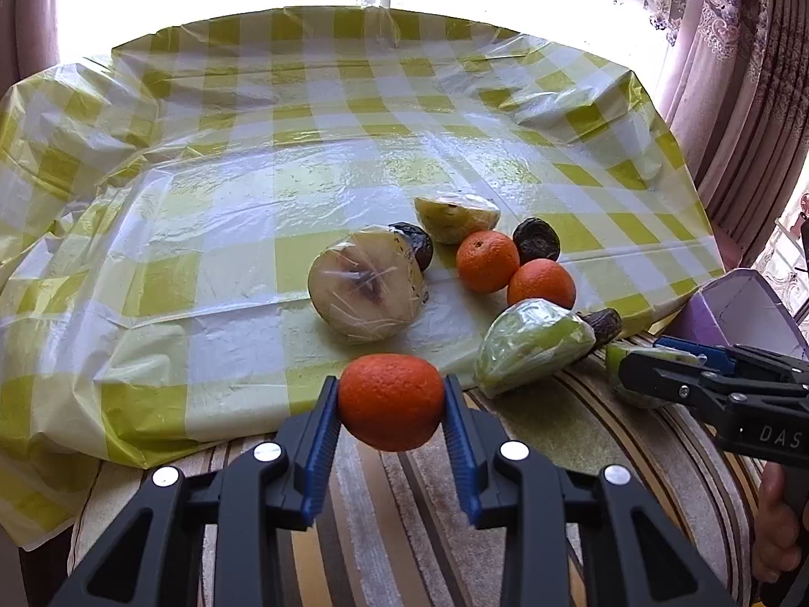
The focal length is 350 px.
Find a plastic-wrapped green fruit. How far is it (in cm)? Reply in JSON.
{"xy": [449, 218], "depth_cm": 22.5}
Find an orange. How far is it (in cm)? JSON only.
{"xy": [389, 397], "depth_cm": 10.4}
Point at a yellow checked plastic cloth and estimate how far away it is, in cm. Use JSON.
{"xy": [169, 187], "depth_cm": 28.8}
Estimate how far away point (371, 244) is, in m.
0.19
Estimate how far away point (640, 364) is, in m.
0.13
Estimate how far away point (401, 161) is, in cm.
34.4
